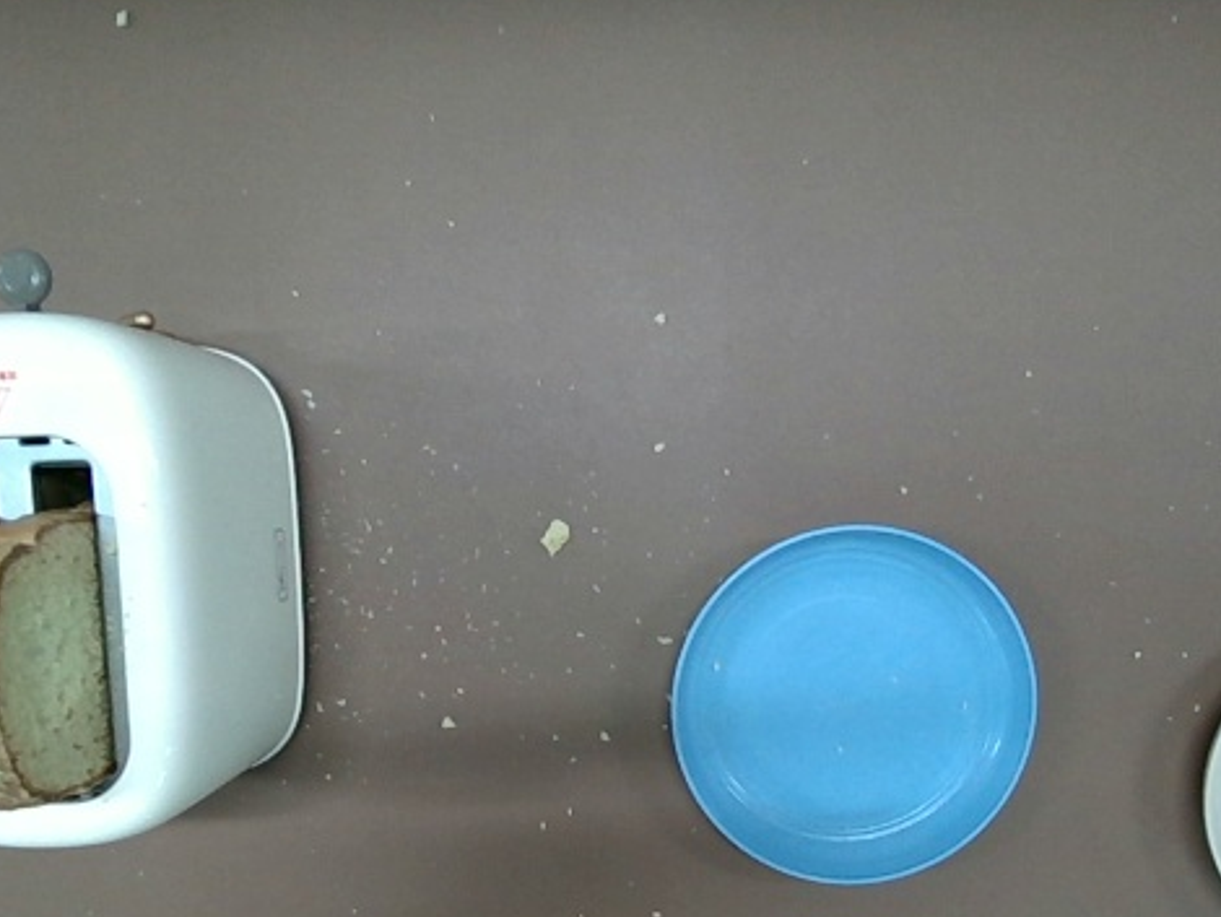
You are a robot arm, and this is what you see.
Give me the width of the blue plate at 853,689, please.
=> ~197 millimeters
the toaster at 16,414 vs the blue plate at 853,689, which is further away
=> The blue plate
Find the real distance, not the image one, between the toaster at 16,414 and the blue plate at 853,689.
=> ~426 millimeters
